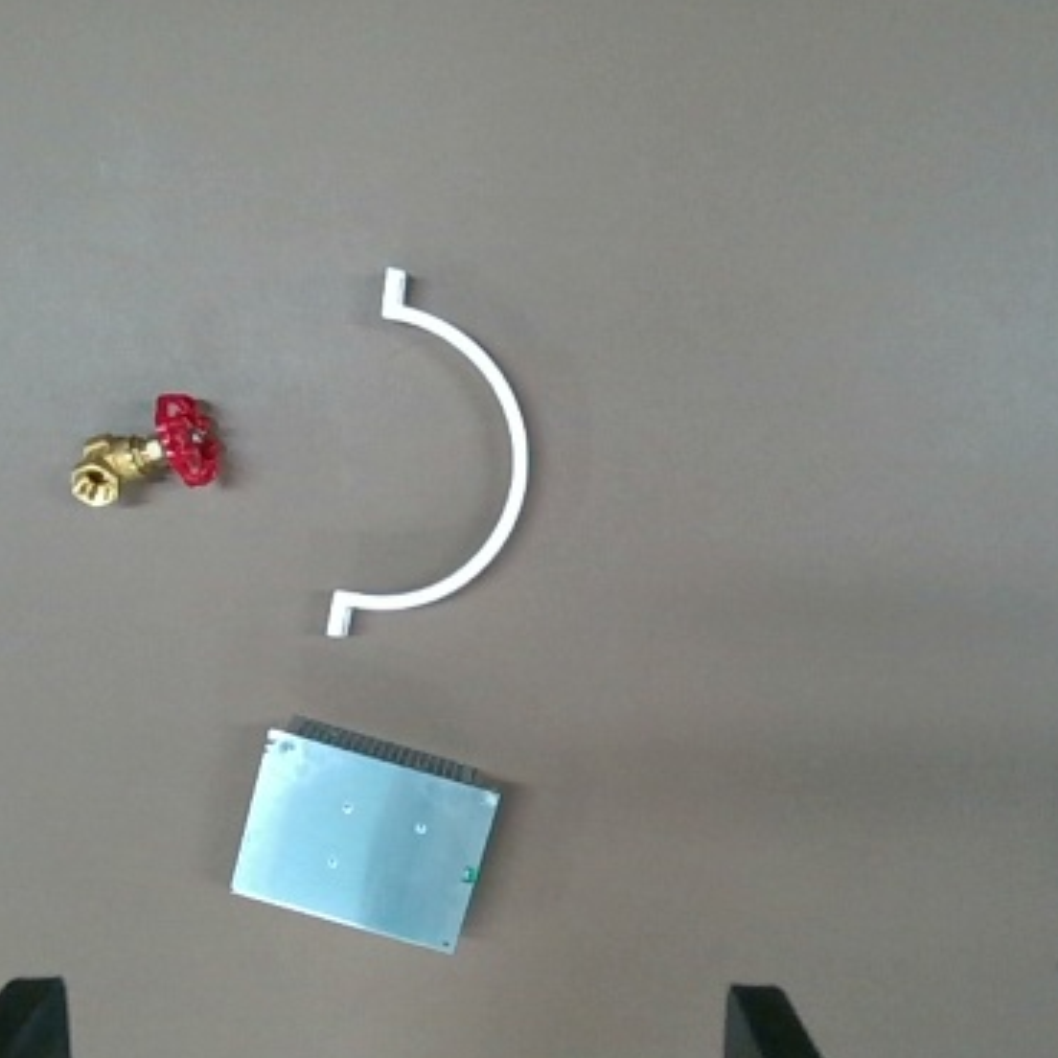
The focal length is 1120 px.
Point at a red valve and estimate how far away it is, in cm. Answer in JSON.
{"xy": [185, 426], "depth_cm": 57.9}
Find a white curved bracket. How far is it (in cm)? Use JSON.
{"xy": [395, 309], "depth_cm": 58.5}
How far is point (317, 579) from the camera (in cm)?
62.6
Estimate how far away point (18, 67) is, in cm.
59.0
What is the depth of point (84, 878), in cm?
66.2
